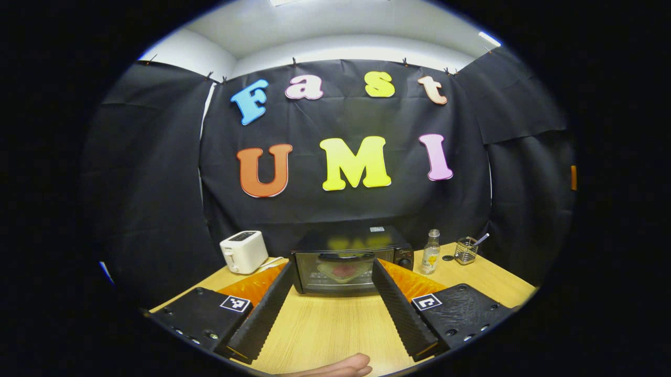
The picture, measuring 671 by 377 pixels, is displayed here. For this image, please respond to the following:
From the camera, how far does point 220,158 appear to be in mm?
823

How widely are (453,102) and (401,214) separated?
1.00 m

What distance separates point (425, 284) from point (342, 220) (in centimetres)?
74.8

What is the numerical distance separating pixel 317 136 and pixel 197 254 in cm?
106.3

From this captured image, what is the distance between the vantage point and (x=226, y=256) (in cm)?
53.1

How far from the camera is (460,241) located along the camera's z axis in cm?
51.8

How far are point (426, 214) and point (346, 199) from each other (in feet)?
1.51

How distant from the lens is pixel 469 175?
792 millimetres

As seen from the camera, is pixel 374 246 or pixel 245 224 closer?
pixel 374 246

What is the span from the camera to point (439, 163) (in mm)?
812

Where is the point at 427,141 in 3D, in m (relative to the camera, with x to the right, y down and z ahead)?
(0.544, -0.326, 0.818)

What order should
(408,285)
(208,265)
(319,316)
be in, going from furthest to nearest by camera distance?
1. (208,265)
2. (319,316)
3. (408,285)

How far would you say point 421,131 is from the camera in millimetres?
832

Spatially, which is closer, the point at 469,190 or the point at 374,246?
the point at 374,246

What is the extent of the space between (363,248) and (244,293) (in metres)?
0.36

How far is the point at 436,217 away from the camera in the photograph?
2.661ft

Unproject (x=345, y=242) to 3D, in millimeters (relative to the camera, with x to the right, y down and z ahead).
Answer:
(37, 171, 469)

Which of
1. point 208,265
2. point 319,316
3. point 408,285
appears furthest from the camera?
point 208,265

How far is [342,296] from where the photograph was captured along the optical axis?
1.378 ft

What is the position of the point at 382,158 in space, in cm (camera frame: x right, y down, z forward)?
(26.3, -19.8, 84.4)

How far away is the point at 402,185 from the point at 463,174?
445 mm

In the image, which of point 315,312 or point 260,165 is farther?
point 260,165

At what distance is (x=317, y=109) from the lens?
0.85 meters
